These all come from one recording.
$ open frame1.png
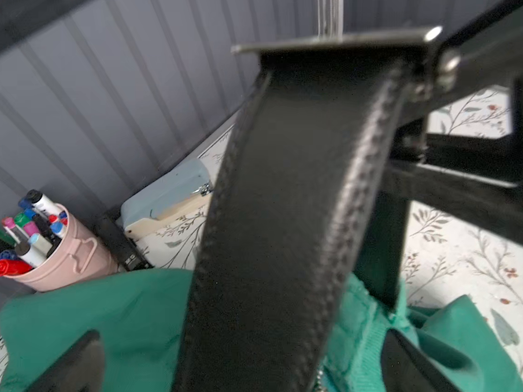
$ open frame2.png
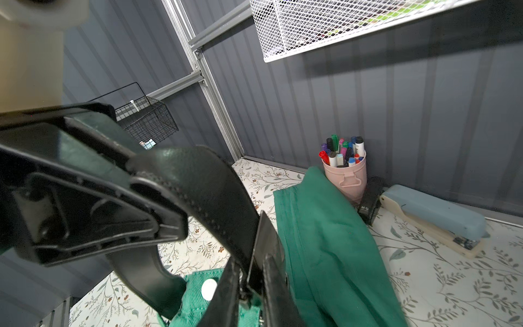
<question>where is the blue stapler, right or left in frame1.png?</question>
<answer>left</answer>
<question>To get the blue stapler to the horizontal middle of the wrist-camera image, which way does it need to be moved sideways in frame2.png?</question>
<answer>left</answer>
